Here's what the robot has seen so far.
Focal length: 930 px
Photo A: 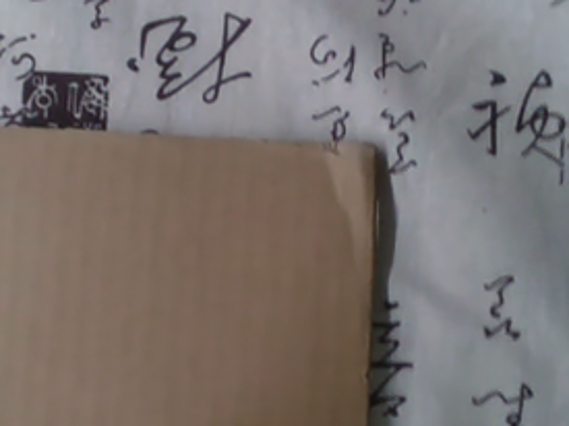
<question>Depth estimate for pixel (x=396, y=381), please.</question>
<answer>30.3 centimetres</answer>
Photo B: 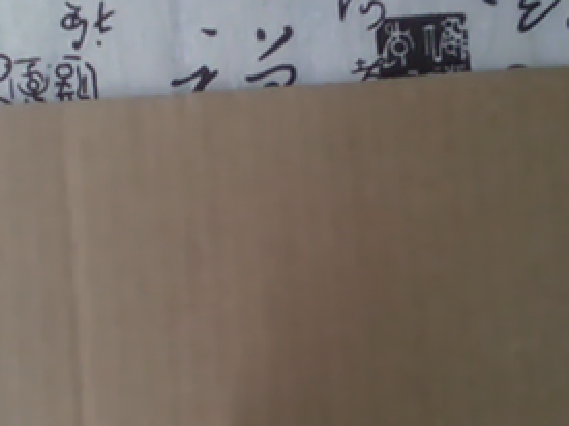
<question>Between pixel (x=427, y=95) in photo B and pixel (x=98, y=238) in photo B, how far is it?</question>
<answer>11.6 centimetres</answer>
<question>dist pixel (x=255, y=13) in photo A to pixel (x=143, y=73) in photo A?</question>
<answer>4.3 centimetres</answer>
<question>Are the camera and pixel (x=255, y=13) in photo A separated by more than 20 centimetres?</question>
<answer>yes</answer>
